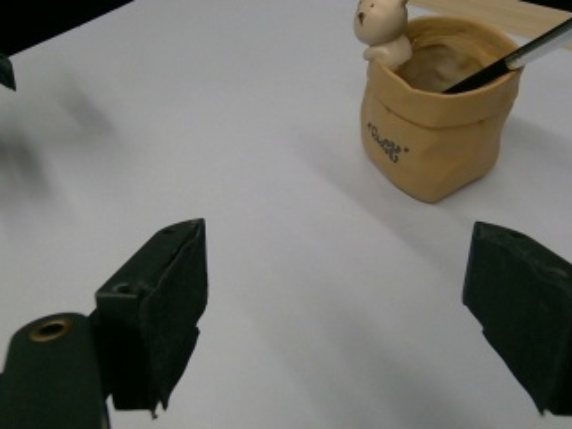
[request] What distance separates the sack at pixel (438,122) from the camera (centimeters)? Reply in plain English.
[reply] It's about 18.1 cm away.
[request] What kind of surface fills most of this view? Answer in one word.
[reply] Tabletop
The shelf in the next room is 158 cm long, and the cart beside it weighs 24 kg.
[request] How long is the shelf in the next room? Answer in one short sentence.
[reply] The shelf is 158 cm long.
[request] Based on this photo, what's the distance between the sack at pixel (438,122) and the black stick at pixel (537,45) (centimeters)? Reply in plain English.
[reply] approx 4.8 cm
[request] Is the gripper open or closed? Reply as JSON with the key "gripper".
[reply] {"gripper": "open"}
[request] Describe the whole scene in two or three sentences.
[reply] A tan container shaped like a folded-top bag stands on a plain white surface, with a small pale animal figure at its rim and a dark, slender object leaning out of it. Two dark gripper fingers reach in from the left and right in the foreground, with nothing between them.
